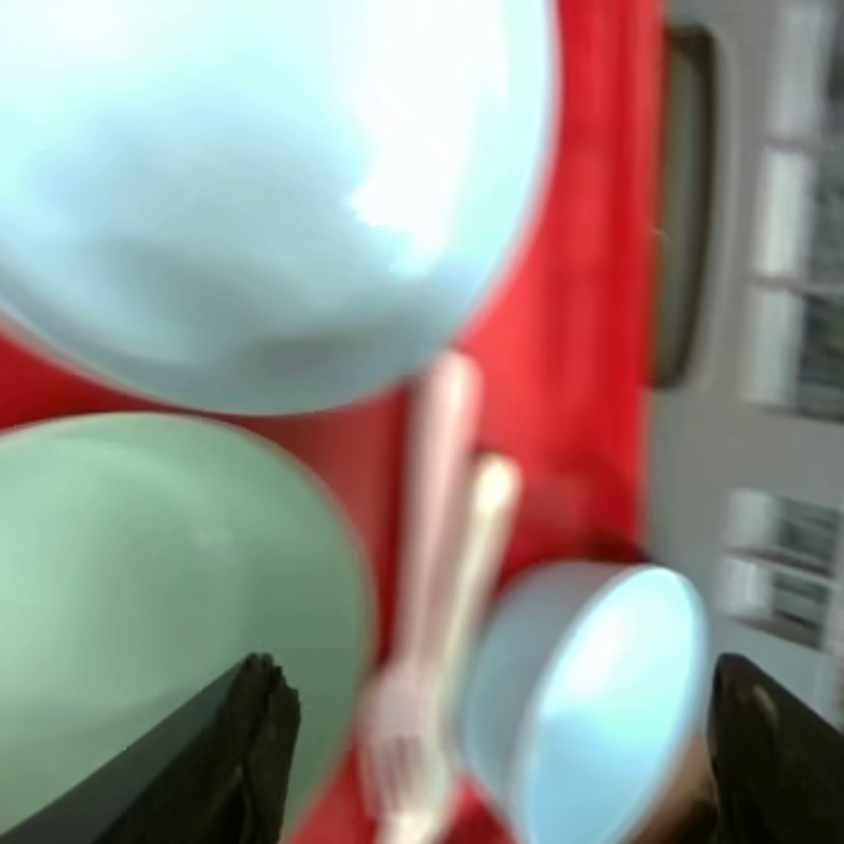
the mint green bowl @ (x=19, y=601) left or right of hand ... left
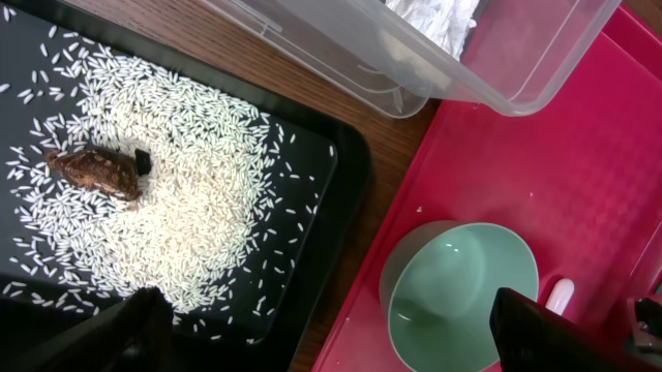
the mint green bowl @ (x=453, y=261) left or right of hand ... right
